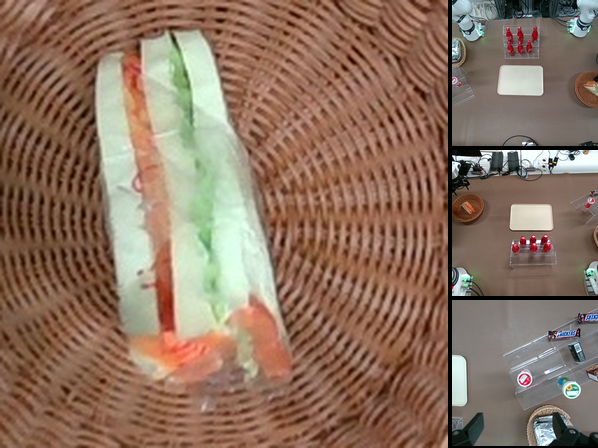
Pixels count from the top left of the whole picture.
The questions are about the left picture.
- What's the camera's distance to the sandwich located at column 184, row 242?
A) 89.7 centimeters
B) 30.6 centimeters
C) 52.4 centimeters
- B)
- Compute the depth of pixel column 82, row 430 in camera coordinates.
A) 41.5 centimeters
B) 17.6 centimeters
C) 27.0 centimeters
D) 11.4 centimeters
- A)
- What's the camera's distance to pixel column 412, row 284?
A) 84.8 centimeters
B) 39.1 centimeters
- B)
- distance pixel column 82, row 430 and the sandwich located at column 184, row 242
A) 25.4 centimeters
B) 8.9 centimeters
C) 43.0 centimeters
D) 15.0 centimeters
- D)
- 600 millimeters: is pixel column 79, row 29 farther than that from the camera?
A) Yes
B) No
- B)
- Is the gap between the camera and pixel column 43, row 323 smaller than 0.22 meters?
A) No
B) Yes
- A)
